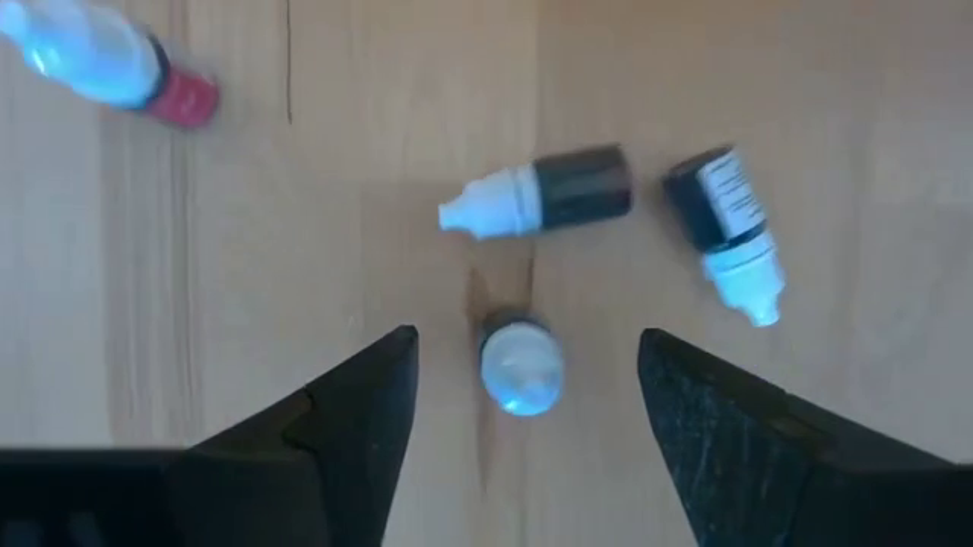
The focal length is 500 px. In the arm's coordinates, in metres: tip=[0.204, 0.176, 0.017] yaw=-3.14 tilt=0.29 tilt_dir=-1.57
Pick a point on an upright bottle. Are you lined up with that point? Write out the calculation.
Upright bottle: at (522, 365)
Going straight down, the gripper lands at: (534, 357)
Error right in the image ≈ -0.003 m
Error up in the image ≈ 0.000 m
Image right, in the arm's axes = (cos(yaw), sin(yaw)) = (cos(-3.14), sin(-3.14)) = (-1.000, -0.002)
Image up, in the arm's axes = (-sin(yaw), cos(yaw)) = (0.002, -1.000)
Move = error right × image right + error up × image up = -0.003 × (-1.000, -0.002) + 0.000 × (0.002, -1.000) = (0.003, 0.000) m
Goal = tip + move = (0.204, 0.176) + (0.003, 0.000) = (0.207, 0.176) m
Length of the move = √(0.003² + 0.000²) = 0.003 m
Lined up (within 0.02 m)? 0.003 < 0.02, so yes
